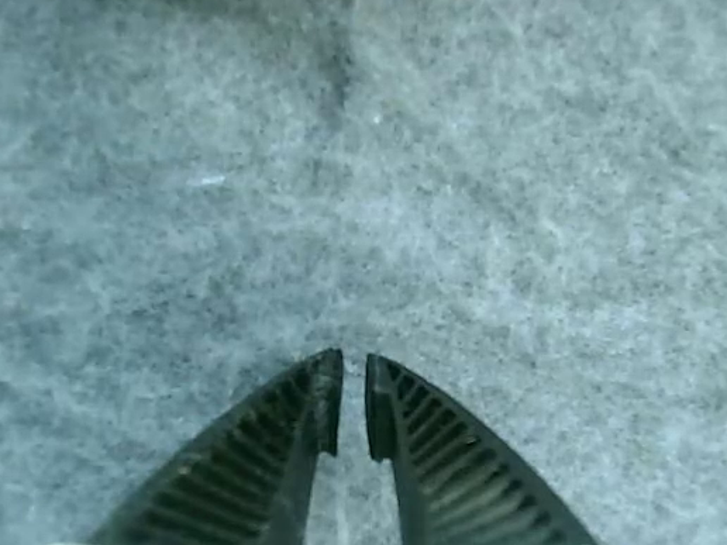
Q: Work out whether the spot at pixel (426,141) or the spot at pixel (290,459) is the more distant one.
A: the spot at pixel (426,141)
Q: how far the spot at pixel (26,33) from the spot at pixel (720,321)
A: 16.3 centimetres
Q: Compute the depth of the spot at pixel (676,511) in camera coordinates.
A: 13.5 centimetres
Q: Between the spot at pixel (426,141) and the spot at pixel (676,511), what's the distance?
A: 9.6 centimetres
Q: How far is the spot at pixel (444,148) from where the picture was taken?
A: 13.8 centimetres
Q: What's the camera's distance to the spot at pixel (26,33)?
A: 13.8 centimetres
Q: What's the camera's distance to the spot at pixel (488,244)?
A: 13.7 centimetres
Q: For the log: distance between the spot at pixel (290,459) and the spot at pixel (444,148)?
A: 7.5 centimetres
